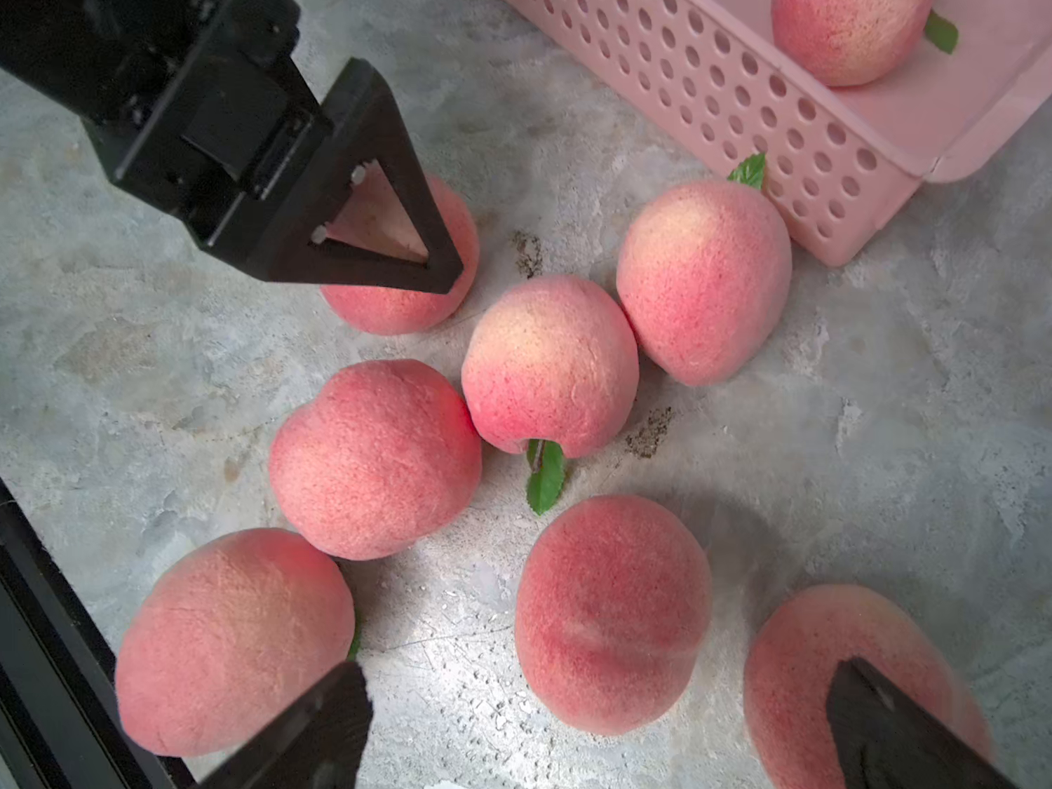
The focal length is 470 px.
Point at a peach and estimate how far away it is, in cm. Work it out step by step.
Pixel: (375, 454)
Opposite edges: (321, 389), (431, 532)
Span in the image = √((431 - 321)² + (532 - 389)²) = 180 px
Real span ≈ 6.6 cm
Depth = focal length × real span / span in the image = 470 × 6.6 / 180 = 17.2 cm
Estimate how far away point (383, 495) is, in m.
0.17
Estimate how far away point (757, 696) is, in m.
0.16
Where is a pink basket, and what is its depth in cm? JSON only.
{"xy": [852, 144], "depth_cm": 17.3}
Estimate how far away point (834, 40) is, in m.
0.21
